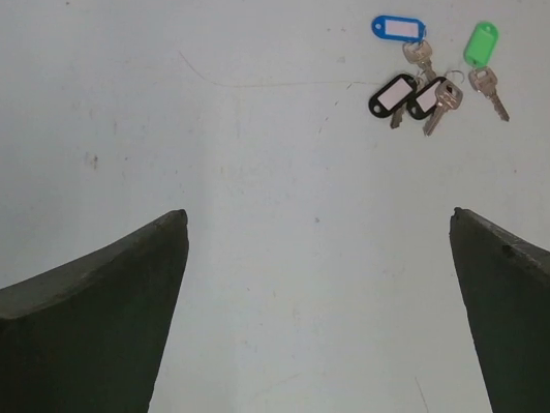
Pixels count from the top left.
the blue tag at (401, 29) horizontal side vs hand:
right
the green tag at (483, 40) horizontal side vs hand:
right
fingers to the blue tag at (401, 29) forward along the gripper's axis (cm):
26.0
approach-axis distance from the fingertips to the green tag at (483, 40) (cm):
26.3
